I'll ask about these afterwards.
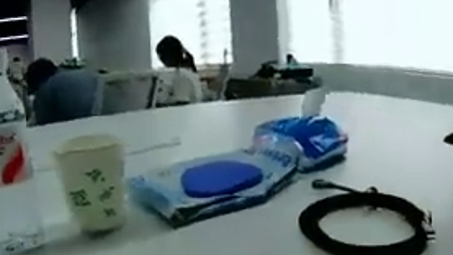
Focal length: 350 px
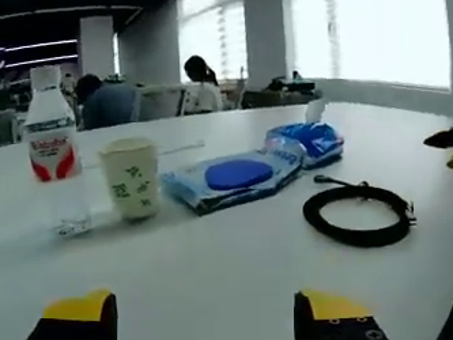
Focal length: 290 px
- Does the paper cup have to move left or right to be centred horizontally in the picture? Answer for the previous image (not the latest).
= right
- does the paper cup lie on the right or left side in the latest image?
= left
